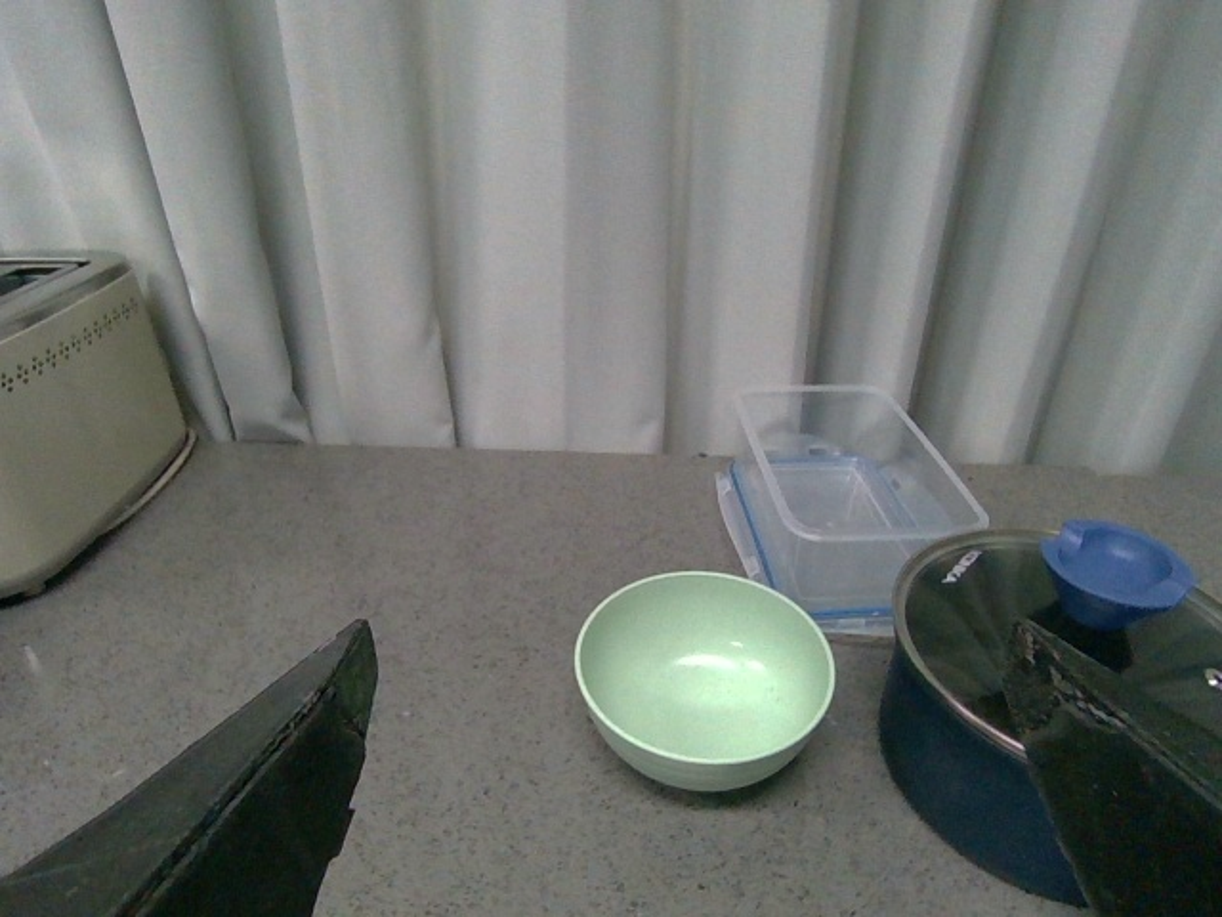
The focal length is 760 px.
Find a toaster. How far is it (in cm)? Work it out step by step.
Location: (96, 434)
Endpoints: (97, 253), (97, 537)
Size in pixels = 537 - 253 = 284 px
Physical size ≈ 22.0 cm
Distance = focal length · physical size / size in pixels = 760 · 22.0 / 284 = 58.9 cm
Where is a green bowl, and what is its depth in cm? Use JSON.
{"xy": [707, 673], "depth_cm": 44.5}
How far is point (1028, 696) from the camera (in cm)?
9.5
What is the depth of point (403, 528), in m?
0.591
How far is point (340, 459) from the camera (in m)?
0.684
